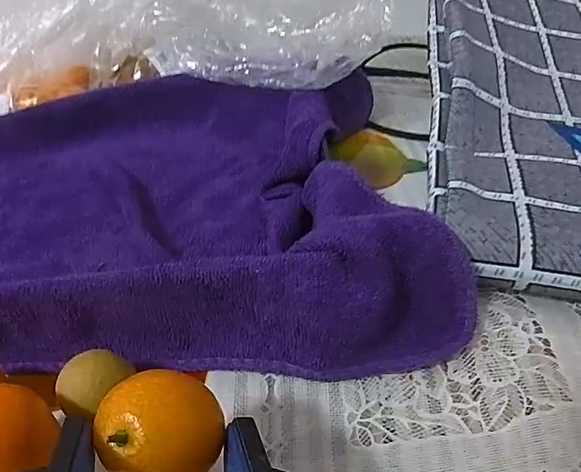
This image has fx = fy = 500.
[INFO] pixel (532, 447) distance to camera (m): 0.13
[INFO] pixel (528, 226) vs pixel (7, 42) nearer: pixel (528, 226)
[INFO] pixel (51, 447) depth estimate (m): 0.12
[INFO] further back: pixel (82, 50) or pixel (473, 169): pixel (82, 50)
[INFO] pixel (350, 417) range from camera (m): 0.15
